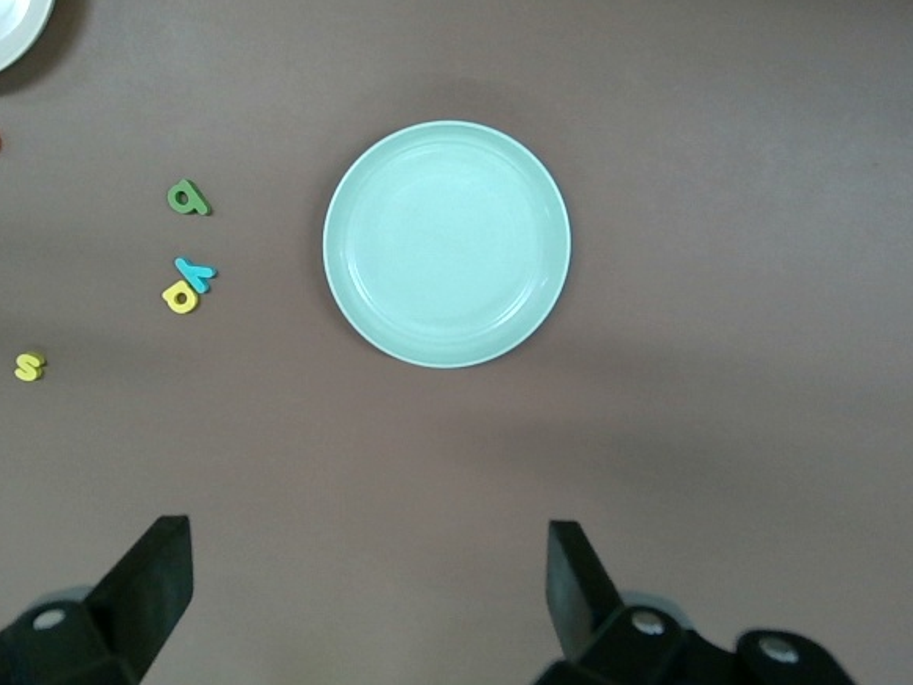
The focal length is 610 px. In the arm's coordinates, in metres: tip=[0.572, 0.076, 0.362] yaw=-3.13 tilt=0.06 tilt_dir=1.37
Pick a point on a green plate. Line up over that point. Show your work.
Green plate: pixel (446, 243)
Going straight down, the gripper lands at: (403, 307)
Gap right in the image: about 0.036 m
Gap up in the image: about 0.054 m
Image right, in the arm's axes = (cos(yaw), sin(yaw)) = (cos(-3.13), sin(-3.13)) = (-1.000, -0.012)
Image up, in the arm's axes = (-sin(yaw), cos(yaw)) = (0.012, -1.000)
Move = gap right * image right + gap up * image up = 0.036 * (-1.000, -0.012) + 0.054 * (0.012, -1.000) = (-0.035, -0.054) m
Target = tip + move = (0.572, 0.076) + (-0.035, -0.054) = (0.537, 0.022) m
Distance to move = sqrt((-0.035)^2 + (-0.054)^2) = 0.064 m
Lined up already (within 0.02 m)? 0.064 >= 0.02, so no
